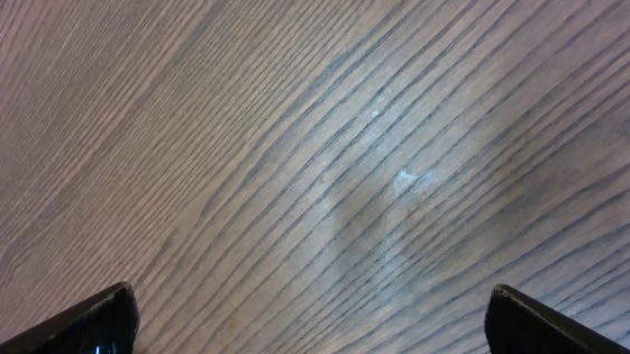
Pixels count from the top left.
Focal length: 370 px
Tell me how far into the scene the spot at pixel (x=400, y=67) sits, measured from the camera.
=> Approx. 19.2 centimeters.
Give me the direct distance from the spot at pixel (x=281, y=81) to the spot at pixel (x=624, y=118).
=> Approx. 16.9 centimeters.
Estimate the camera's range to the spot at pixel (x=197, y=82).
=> Approx. 23.4 centimeters.
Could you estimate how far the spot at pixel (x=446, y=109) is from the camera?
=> Approx. 18.6 centimeters.
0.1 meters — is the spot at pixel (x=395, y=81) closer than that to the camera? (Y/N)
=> N.
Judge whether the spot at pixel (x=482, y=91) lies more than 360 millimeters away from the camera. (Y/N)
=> N.
